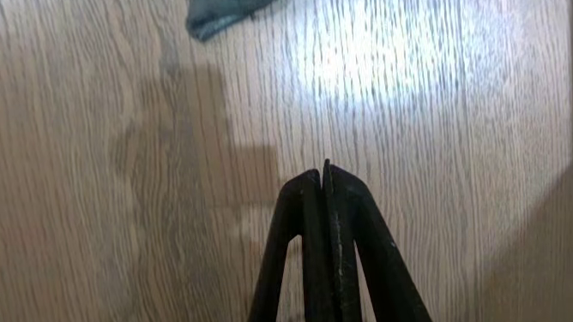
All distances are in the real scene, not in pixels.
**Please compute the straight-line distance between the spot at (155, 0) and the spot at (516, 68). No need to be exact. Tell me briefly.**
Estimated: 34 cm.

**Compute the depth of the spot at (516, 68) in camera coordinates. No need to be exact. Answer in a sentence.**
The spot at (516, 68) sits about 53 cm away.

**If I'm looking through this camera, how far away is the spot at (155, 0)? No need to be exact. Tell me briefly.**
About 51 cm.

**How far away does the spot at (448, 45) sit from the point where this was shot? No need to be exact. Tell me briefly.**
52 cm or so.

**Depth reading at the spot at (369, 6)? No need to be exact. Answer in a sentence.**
It's 51 cm away.

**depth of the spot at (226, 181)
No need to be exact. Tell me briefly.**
Roughly 53 cm.

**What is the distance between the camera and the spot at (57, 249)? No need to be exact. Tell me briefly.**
Looks like 54 cm.

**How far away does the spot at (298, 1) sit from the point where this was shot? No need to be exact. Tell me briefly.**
About 51 cm from the camera.

